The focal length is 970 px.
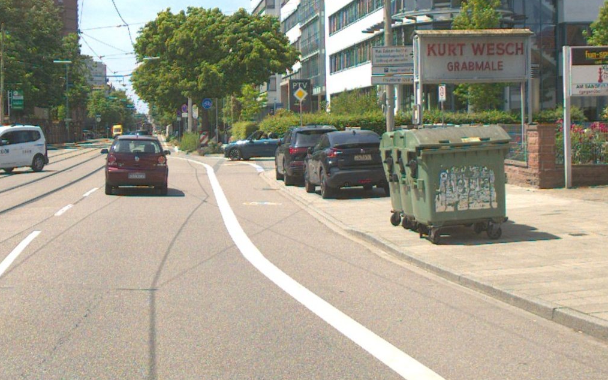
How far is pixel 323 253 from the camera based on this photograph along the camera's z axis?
1269cm

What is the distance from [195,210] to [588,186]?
8.35m

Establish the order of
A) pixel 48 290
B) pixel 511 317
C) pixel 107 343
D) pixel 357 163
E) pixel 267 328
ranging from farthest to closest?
1. pixel 357 163
2. pixel 48 290
3. pixel 511 317
4. pixel 267 328
5. pixel 107 343

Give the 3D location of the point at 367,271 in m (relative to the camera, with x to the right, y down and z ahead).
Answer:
(0.71, 0.88, 11.13)

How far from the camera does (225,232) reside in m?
15.4

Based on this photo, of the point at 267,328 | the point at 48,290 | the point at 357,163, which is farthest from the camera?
the point at 357,163

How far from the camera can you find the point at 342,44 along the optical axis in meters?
75.9

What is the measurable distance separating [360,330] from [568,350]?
5.17ft

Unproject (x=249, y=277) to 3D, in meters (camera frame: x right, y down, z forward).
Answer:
(-0.60, 0.90, 10.59)

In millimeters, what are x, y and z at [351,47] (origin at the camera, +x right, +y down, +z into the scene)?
(3550, -10194, 72933)

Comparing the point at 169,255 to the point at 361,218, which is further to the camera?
the point at 361,218

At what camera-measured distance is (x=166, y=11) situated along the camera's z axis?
62.7 meters

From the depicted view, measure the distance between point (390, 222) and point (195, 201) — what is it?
728 centimetres

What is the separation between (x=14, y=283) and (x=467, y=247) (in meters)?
5.70

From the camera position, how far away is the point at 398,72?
132ft

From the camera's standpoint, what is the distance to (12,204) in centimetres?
2126

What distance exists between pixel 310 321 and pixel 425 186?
206 inches

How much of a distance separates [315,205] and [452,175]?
823 cm

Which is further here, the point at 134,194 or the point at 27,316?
the point at 134,194

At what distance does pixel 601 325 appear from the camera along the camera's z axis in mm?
7976

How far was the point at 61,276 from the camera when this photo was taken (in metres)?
10.5

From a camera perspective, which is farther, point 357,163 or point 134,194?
point 134,194

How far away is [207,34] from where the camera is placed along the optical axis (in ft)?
196
